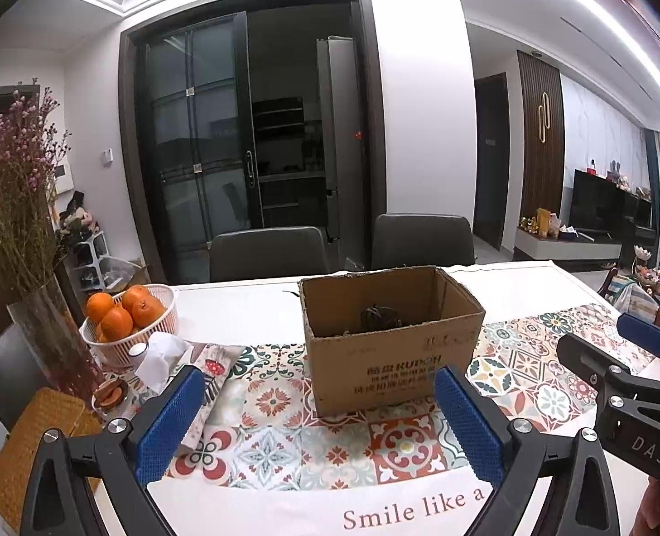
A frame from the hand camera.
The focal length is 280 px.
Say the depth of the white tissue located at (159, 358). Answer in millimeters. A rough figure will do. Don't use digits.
Three hundred twenty millimetres.
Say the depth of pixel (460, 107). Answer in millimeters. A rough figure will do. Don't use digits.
One thousand three hundred millimetres.
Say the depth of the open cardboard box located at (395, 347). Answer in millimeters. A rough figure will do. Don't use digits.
Three hundred eleven millimetres.
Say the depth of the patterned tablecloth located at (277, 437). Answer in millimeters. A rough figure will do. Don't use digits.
Three hundred twenty-one millimetres.
